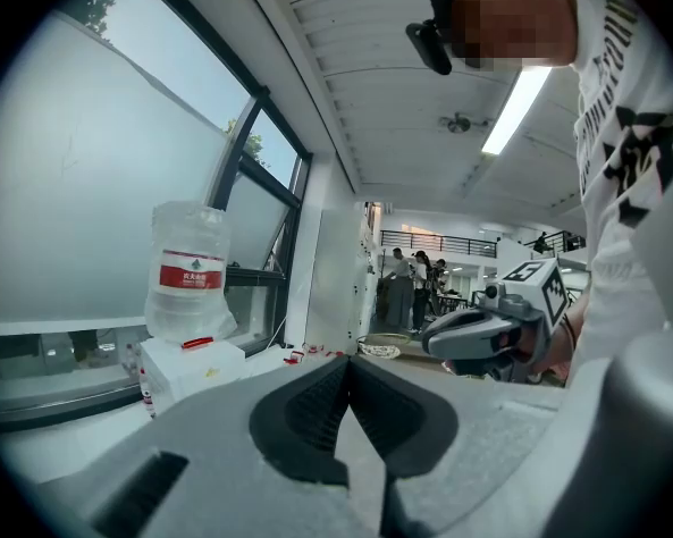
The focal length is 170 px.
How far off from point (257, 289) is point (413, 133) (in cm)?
245.9

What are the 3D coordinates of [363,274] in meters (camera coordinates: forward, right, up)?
(2.006, 0.321, -0.060)

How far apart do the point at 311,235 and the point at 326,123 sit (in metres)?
1.222

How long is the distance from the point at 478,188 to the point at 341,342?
9.896 feet

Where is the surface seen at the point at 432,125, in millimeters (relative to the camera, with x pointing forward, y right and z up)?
(1370, 1010, 1562)

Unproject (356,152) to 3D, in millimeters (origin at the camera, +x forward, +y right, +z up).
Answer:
(2123, 266, 1625)

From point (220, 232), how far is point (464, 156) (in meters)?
2.663

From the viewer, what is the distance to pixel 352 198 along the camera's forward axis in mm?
2898

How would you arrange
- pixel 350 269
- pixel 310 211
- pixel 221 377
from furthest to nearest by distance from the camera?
pixel 310 211 → pixel 350 269 → pixel 221 377

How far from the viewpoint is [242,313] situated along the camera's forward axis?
5.217 feet

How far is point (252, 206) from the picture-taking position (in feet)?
4.438

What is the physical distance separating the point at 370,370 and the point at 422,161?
2733 millimetres

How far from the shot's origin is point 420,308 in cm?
290.6

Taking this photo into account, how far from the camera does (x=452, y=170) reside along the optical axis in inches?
78.44

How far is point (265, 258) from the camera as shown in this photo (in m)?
1.702

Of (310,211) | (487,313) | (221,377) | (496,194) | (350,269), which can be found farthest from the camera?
(496,194)

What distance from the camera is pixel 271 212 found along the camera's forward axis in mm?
1617

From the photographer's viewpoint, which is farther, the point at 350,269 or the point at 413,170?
the point at 413,170

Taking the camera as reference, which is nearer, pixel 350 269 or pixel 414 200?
pixel 350 269

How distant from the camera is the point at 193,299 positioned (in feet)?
1.422

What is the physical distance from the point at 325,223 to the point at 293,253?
46.4 cm

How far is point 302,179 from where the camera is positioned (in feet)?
6.149

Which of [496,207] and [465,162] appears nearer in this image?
[465,162]
